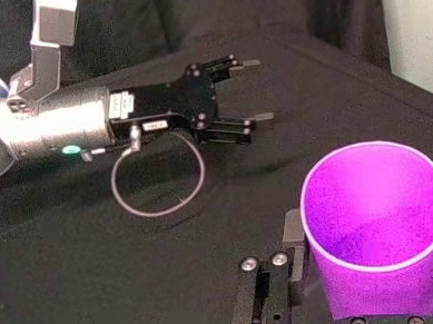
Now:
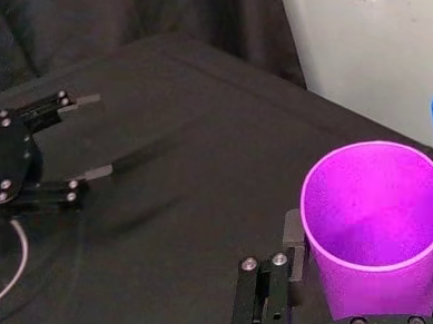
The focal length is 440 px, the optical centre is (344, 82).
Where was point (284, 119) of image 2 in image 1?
[387, 101]
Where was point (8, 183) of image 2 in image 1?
[203, 115]
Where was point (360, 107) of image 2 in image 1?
out of view
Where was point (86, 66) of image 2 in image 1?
[211, 47]
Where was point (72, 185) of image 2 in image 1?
[246, 123]
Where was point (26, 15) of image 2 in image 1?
[170, 0]
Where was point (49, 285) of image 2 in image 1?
[213, 203]
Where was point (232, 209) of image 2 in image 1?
hidden
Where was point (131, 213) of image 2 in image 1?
[268, 160]
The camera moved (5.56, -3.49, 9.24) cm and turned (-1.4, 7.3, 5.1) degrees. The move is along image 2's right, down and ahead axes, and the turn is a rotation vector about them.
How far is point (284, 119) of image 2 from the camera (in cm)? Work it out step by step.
In image 1: (387, 101)
Lens distortion: small
Corrected for the turn = (387, 101) rotated by (1.4, -7.3, -5.1) degrees = (332, 89)
Shift in x = 332 - 284 = 48 px
Pixels from centre = 332 - 344 = -12 px
Depth = (focal length * move right - pixels from centre * move ahead) / shift = (440 * 5.56 - (-12) * 9.24) / 48 = (2446.4 - (-110.88)) / 48 = 2557.28 / 48 = 53.3 cm
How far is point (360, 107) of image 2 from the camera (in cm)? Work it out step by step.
In image 1: out of view, so can't triangulate
Estimated depth ~ 100.1 cm
